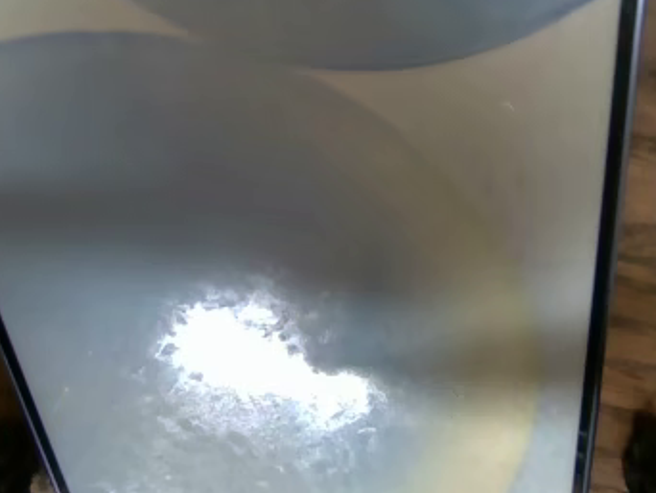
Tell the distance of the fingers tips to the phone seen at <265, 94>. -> 2.2 inches
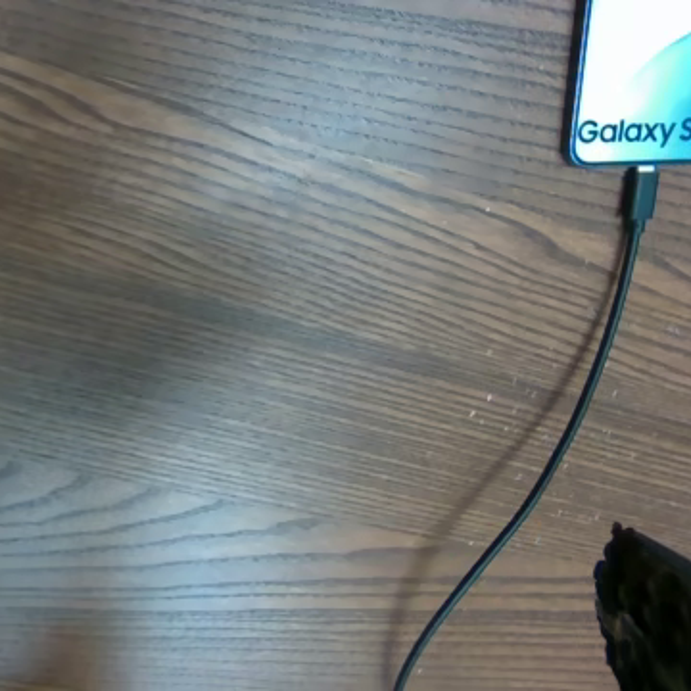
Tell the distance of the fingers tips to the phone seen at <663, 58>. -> 10.4 inches
